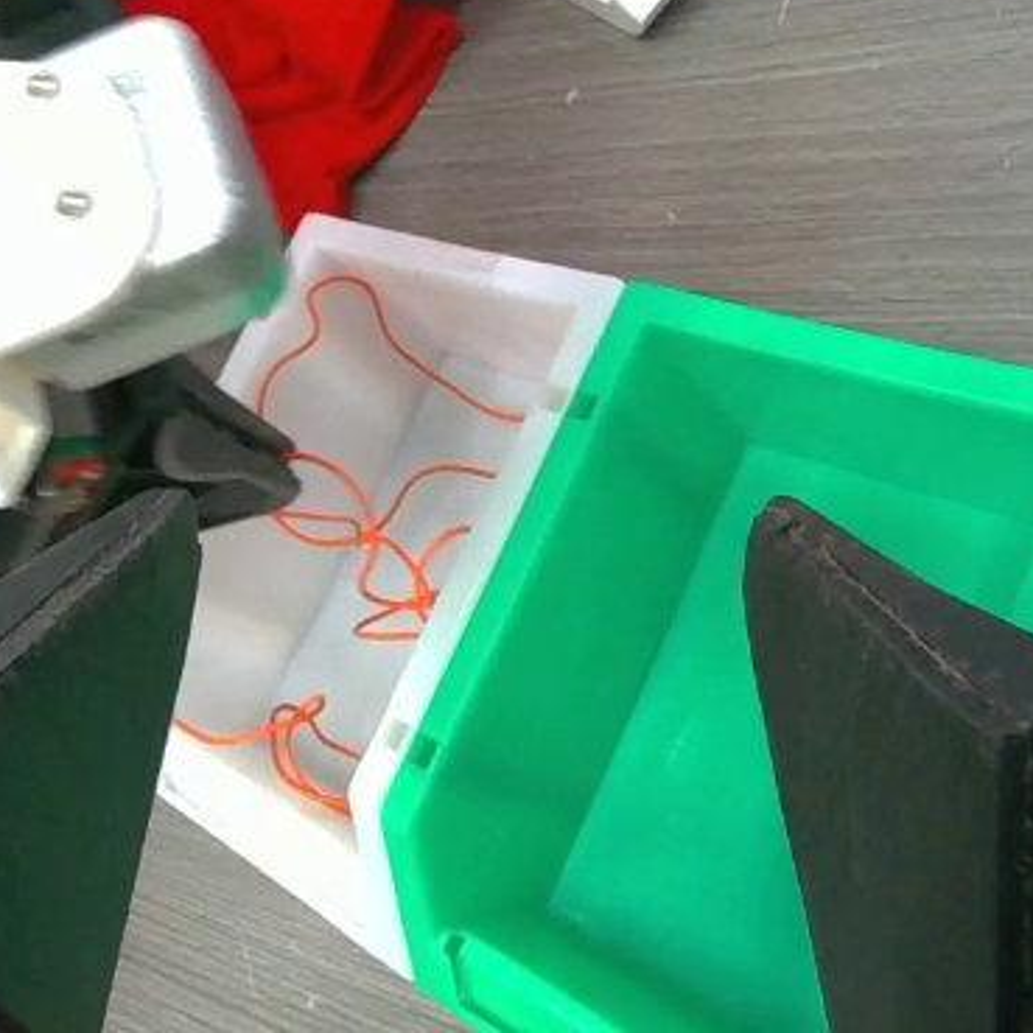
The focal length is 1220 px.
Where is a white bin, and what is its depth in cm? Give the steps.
Location: (496, 317)
Edges: (256, 865), (448, 245)
Apparent span = √((448 − 256)² + (865 − 245)²) = 649 px
Real span ≈ 18.2 cm
Distance from the camera = focal length × real span ÷ apparent span = 1220 × 18.2 ÷ 649 = 34.2 cm
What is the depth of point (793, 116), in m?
0.40
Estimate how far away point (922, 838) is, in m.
0.09
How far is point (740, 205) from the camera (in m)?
0.39
